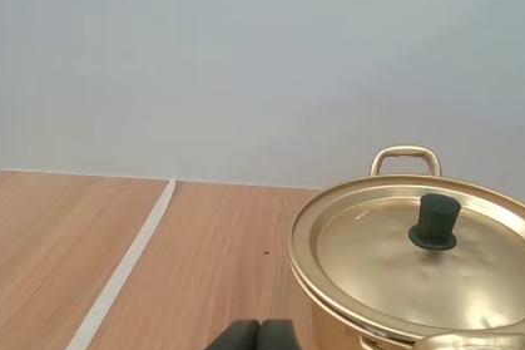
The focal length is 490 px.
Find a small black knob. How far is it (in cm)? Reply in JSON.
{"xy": [432, 235], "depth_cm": 28.2}
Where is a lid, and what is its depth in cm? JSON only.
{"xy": [414, 255], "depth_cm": 27.7}
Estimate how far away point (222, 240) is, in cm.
41.7
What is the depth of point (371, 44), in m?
0.427
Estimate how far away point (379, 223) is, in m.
0.308
